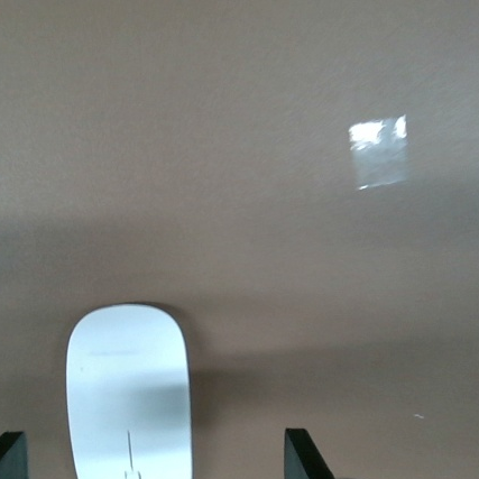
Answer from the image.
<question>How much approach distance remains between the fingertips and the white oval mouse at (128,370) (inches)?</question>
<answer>2.1</answer>
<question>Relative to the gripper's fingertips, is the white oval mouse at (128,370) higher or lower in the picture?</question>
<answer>higher</answer>
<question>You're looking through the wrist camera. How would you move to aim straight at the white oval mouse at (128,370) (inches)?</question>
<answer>0.7 to the left, 0.4 up</answer>
